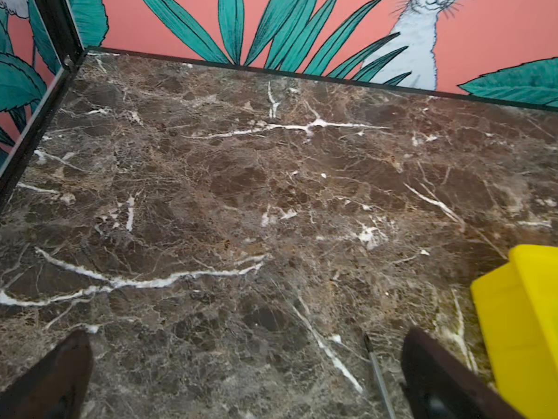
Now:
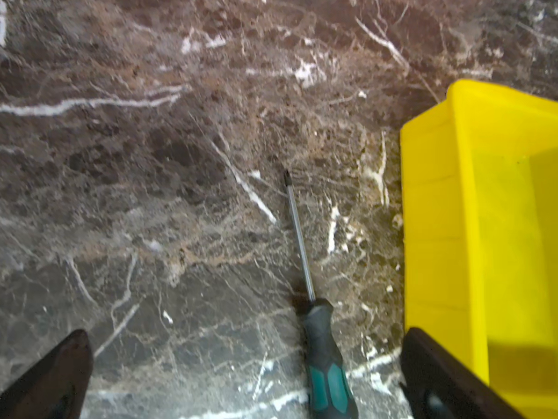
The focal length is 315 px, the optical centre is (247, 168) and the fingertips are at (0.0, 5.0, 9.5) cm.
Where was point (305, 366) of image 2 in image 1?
out of view
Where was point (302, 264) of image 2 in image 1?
out of view
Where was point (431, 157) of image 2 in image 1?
[510, 320]
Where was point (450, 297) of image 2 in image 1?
out of view
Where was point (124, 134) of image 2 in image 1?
[219, 302]
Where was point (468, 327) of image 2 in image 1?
out of view
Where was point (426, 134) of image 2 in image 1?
[498, 296]
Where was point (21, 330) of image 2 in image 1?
out of view
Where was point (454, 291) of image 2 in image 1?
out of view
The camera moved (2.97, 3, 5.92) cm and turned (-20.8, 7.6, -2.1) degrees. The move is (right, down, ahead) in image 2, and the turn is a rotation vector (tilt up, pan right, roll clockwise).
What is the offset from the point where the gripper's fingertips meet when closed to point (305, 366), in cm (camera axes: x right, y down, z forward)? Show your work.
Match in image 1: out of view, so can't triangulate
Depth by eye ~ 23.5 cm
Right of the camera ~ 4.4 cm
Down from the camera ~ 13.8 cm
Offset = (right, down, depth) - fingertips = (4.4, 13.8, 23.5) - (0.0, 5.0, 9.5) = (4.4, 8.8, 14.0) cm
Would closing now pinch that exact spot? no
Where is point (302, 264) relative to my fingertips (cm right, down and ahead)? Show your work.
Match in image 1: out of view, so can't triangulate
Depth by eye ~ 25.0 cm
Right of the camera ~ 4.4 cm
Down from the camera ~ 7.1 cm
Offset = (right, down, depth) - fingertips = (4.4, 7.1, 25.0) - (0.0, 5.0, 9.5) = (4.4, 2.1, 15.5) cm
Would closing now pinch that exact spot? no
